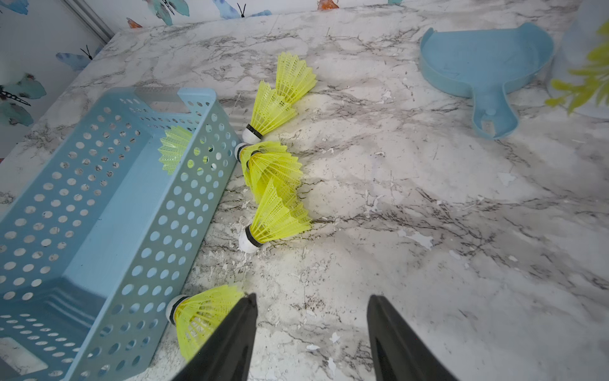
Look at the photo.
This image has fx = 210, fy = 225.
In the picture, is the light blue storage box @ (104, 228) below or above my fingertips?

Above

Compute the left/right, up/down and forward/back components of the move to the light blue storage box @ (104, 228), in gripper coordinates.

Left 29.1 cm / down 9.5 cm / forward 18.5 cm

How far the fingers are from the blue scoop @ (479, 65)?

Approximately 35.5 cm

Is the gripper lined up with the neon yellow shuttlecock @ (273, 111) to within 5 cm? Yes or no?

No

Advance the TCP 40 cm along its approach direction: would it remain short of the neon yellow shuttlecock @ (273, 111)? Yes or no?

No

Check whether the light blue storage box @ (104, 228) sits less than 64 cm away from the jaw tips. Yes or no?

Yes

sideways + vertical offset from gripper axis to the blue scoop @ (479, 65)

Right 22.4 cm / up 9.8 cm

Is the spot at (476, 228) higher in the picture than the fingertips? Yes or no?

Yes

